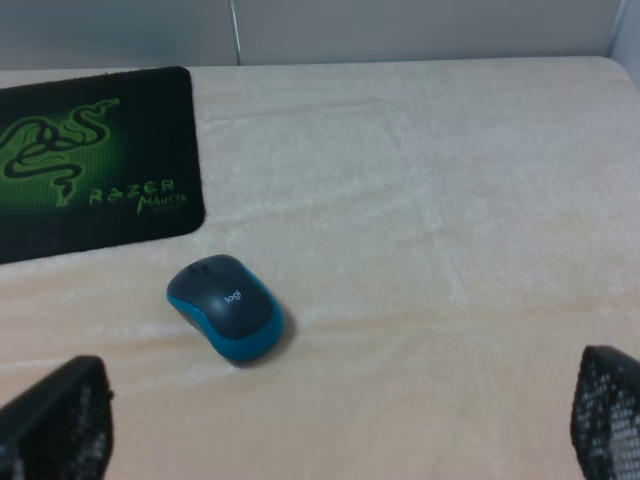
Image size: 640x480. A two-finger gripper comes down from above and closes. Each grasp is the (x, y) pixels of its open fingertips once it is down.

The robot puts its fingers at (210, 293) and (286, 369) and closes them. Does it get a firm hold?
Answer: No

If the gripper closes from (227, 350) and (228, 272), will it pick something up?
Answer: No

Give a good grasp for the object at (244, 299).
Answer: [[184, 339], [269, 279]]

